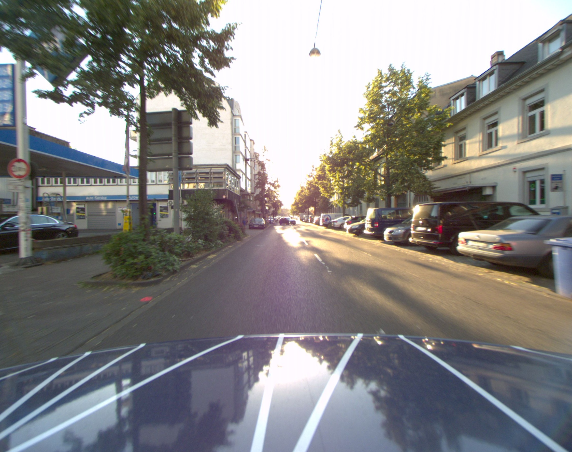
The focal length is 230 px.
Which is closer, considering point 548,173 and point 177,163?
point 177,163

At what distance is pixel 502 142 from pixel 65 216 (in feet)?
84.3

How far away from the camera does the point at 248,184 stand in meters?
41.4

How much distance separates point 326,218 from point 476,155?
1781 centimetres

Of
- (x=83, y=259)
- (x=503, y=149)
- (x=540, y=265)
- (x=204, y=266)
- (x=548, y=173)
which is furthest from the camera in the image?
(x=503, y=149)

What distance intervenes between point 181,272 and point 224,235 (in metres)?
5.50

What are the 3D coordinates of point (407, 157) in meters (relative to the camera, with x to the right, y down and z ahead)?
(8.37, -4.75, 16.04)

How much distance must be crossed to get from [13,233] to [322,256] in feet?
37.2

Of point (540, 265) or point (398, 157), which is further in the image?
point (398, 157)

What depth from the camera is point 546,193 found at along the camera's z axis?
1102 cm

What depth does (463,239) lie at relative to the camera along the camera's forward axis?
6718 mm

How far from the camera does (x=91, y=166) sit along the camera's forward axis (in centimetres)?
1208

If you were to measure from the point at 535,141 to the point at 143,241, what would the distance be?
1735 centimetres

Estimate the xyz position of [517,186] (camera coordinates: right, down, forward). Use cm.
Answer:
(1216, -206, 1233)

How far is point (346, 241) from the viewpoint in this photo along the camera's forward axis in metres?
14.8

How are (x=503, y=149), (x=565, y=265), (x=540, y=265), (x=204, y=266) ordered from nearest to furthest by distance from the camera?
1. (x=565, y=265)
2. (x=540, y=265)
3. (x=204, y=266)
4. (x=503, y=149)

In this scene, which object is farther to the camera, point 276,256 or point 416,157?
point 416,157

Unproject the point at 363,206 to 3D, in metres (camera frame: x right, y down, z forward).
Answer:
(12.03, -3.02, 35.99)

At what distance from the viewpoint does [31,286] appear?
17.9 ft

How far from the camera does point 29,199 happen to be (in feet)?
80.2

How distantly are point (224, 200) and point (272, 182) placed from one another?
455 inches

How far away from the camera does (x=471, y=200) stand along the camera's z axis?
1633 cm

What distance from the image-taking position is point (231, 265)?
795 cm
